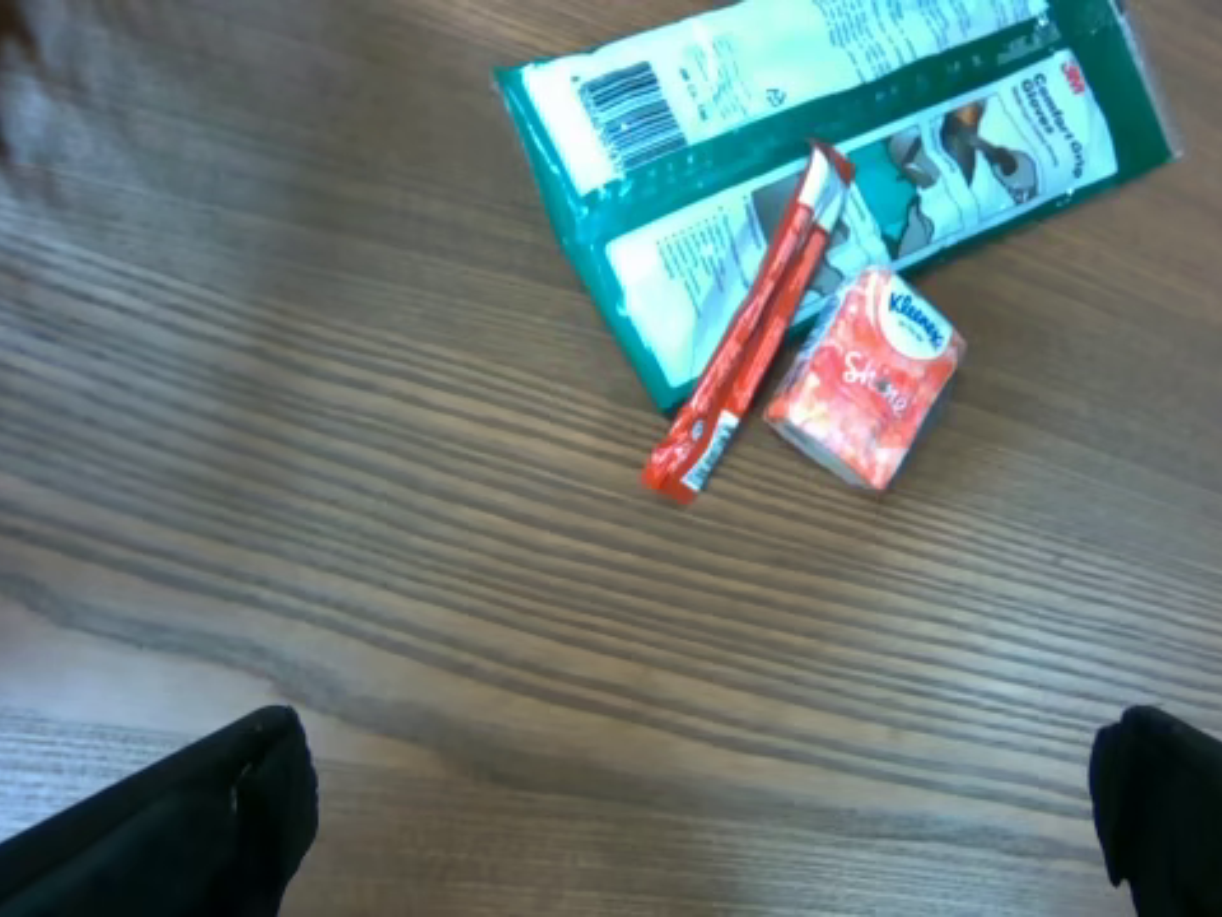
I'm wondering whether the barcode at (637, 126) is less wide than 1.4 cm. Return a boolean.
false
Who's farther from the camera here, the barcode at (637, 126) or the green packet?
the green packet
